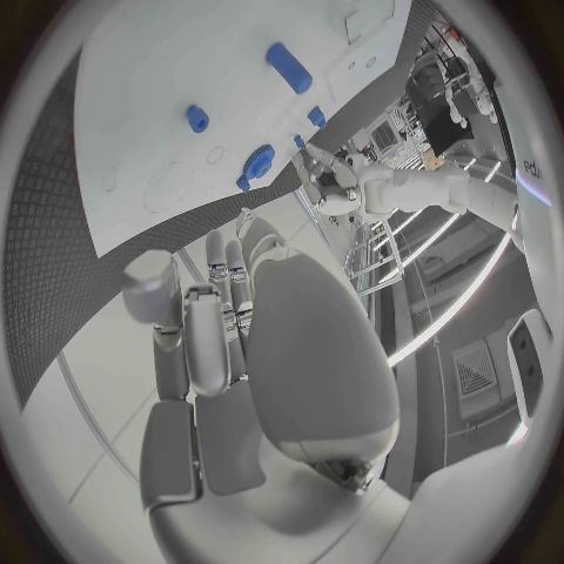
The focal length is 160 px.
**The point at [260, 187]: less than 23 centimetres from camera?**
no

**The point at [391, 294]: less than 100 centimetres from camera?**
no

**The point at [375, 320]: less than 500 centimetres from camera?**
yes

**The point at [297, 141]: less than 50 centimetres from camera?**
yes

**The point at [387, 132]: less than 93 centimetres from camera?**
no

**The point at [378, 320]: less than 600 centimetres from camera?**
yes

